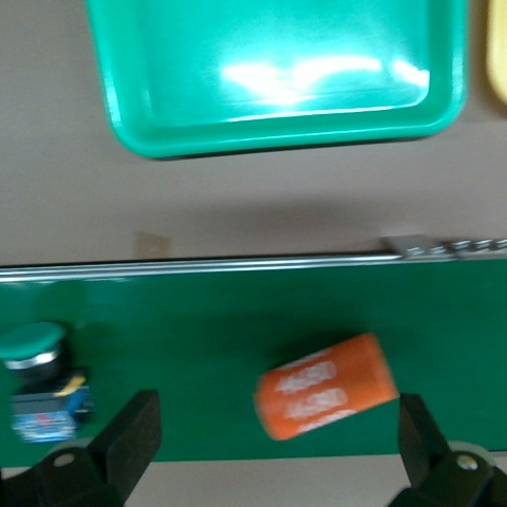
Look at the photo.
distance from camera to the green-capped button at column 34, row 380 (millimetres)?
258 mm

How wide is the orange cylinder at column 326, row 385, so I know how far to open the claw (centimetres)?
4 cm

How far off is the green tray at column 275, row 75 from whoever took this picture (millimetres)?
303 mm

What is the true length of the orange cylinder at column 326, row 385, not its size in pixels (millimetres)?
81 mm

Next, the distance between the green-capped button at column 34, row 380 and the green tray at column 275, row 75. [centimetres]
26 cm

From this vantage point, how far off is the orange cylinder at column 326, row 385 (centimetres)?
24 cm

